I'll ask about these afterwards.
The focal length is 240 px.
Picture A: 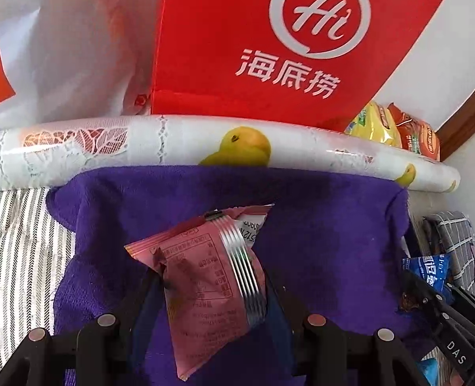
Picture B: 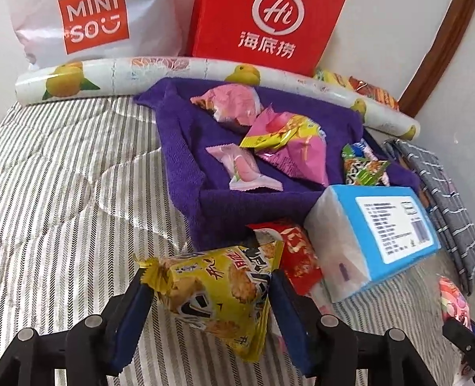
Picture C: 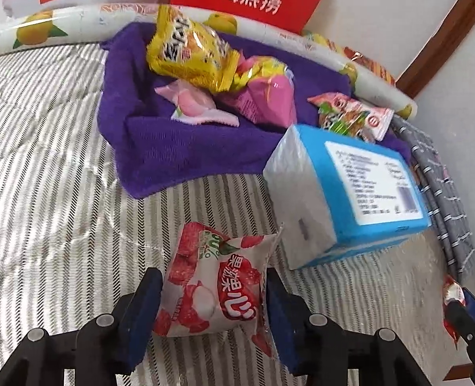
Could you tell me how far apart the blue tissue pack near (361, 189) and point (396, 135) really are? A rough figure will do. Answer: about 326 mm
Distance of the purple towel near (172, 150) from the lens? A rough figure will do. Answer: about 152 mm
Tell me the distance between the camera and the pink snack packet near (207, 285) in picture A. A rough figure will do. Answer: about 101 mm
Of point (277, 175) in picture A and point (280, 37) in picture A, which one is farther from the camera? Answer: point (277, 175) in picture A
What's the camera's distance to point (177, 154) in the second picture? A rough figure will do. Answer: about 190 mm
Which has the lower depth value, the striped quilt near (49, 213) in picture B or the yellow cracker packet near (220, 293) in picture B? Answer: the yellow cracker packet
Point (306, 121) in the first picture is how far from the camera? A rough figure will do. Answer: about 239 mm
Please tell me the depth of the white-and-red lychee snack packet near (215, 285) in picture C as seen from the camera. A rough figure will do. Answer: about 102 mm
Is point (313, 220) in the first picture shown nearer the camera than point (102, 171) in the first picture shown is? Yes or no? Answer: no
